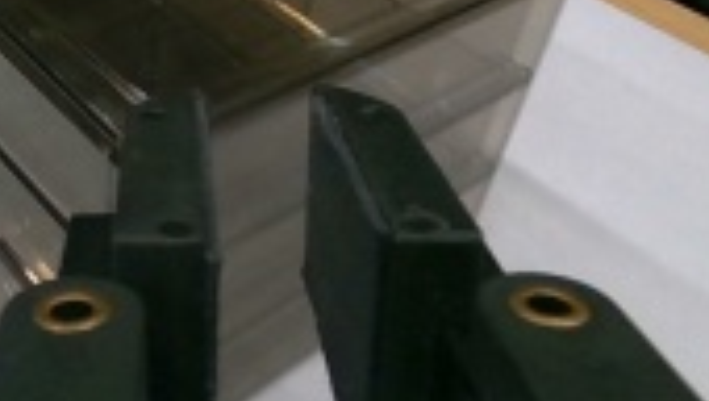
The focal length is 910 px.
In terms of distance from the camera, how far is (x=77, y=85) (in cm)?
15.6

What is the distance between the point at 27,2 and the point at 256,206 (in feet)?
0.204

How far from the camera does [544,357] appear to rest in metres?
0.068

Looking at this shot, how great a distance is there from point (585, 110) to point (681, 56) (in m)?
0.070

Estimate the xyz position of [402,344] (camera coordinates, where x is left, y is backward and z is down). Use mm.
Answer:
(-4, -81, 12)

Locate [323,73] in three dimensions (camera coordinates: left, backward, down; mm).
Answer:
(6, -176, -25)

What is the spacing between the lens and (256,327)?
21.8cm

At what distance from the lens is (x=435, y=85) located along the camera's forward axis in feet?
0.694

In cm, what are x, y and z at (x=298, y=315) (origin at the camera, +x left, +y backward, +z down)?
(1.5, -23.1, 2.8)

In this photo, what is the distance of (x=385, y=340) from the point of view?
8.1 centimetres

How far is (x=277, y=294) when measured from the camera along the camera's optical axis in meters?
0.216

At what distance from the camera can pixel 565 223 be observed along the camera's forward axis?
1.038ft

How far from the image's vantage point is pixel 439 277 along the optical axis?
3.10 inches

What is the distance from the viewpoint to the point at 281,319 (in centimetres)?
22.6

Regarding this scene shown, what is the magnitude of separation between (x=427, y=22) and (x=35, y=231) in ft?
0.315
